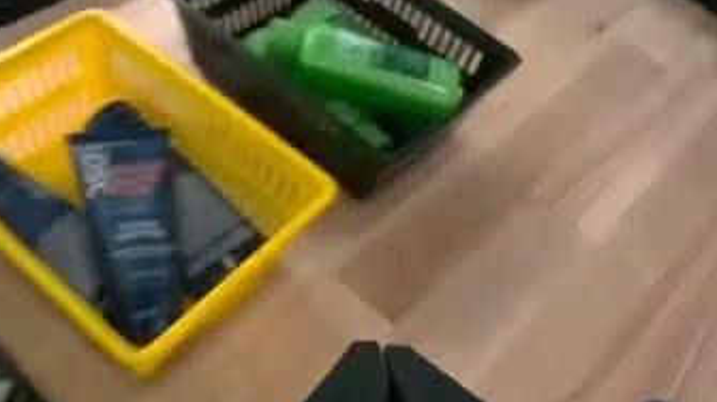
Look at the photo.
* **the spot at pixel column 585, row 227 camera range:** 0.382 m
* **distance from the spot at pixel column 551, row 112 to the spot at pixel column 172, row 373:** 0.276 m
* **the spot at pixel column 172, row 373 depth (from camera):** 0.285 m
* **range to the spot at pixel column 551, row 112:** 0.434 m
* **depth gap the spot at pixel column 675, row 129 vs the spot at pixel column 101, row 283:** 0.164 m
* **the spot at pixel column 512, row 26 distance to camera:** 0.479 m
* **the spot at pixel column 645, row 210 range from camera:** 0.398 m
